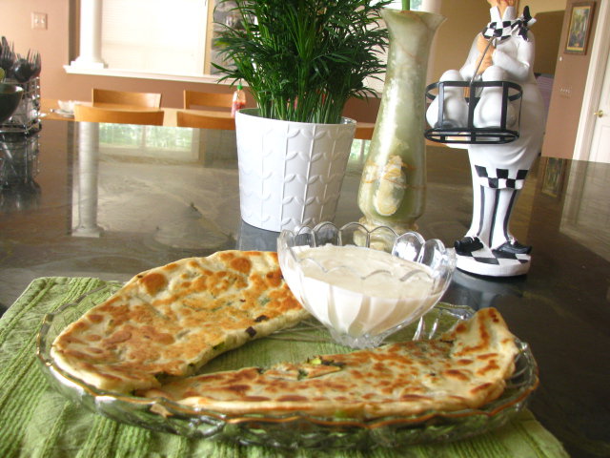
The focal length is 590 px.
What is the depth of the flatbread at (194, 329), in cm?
54.7
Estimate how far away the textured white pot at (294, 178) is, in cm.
93.4
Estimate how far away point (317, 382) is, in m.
0.442
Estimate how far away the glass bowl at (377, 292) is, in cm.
54.8
